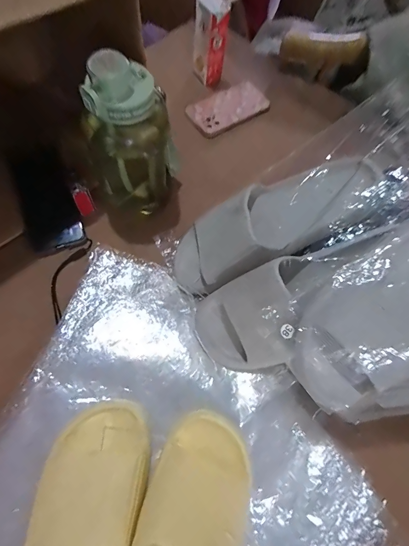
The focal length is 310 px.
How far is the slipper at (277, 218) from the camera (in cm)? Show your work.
Edge pixels: (173, 270), (382, 171)
Physical size parallel to the image plane ~ 29.7 cm
Size in the image = sqrt((382 - 173)**2 + (270 - 171)**2) = 231 px
Distance = focal length * physical size / size in the image = 310 * 29.7 / 231 = 39.9 cm
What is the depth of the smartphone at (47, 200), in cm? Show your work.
Edge pixels: (32, 149), (60, 250)
Physical size parallel to the image plane ~ 16.2 cm
Size in the image = sqrt((60 - 32)**2 + (250 - 149)**2) = 105 px
Distance = focal length * physical size / size in the image = 310 * 16.2 / 105 = 47.8 cm
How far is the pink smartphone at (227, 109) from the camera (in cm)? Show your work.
Edge pixels: (193, 124), (260, 91)
Physical size parallel to the image plane ~ 14.8 cm
Size in the image = sqrt((260 - 193)**2 + (124 - 91)**2) = 75 px
Distance = focal length * physical size / size in the image = 310 * 14.8 / 75 = 61.2 cm
